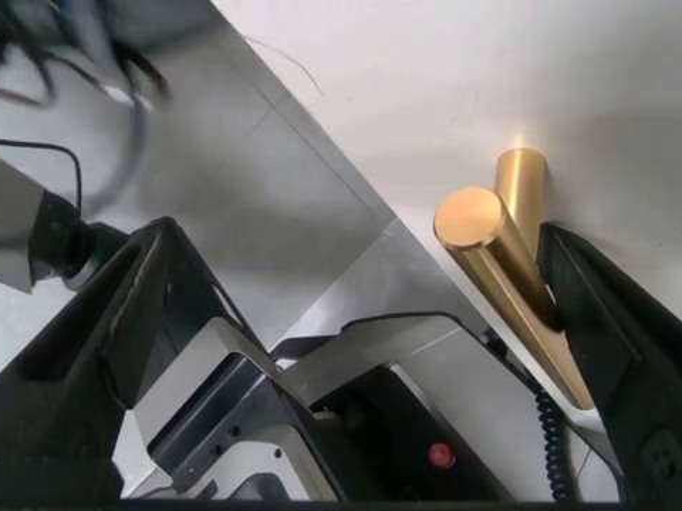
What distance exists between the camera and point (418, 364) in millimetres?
606

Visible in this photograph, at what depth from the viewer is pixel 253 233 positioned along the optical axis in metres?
0.778

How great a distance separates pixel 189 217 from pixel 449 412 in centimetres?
45.9

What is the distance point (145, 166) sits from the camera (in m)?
0.626

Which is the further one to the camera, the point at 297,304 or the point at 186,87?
the point at 297,304

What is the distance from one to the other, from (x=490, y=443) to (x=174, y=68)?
59.6 centimetres

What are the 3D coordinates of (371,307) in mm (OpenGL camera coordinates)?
(63, -106, -967)

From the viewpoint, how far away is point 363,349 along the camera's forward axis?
65.2 centimetres

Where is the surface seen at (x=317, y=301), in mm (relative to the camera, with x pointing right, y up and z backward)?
(-47, -94, -959)

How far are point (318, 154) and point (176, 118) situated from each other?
0.220 meters

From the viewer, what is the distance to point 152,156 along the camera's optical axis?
0.622 meters

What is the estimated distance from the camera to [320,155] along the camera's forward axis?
2.382 ft

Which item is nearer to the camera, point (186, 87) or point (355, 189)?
point (186, 87)

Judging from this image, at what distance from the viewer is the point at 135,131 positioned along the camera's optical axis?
1.987 feet

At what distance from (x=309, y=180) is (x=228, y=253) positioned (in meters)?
0.184

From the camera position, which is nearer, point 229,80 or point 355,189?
point 229,80

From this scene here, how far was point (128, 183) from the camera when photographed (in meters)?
0.632

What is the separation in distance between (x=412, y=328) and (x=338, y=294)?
14.52 inches

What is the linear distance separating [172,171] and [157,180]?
0.026m

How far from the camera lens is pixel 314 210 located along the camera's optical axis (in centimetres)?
80.3

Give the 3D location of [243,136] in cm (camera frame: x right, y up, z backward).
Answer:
(-13.6, 16.7, -65.2)
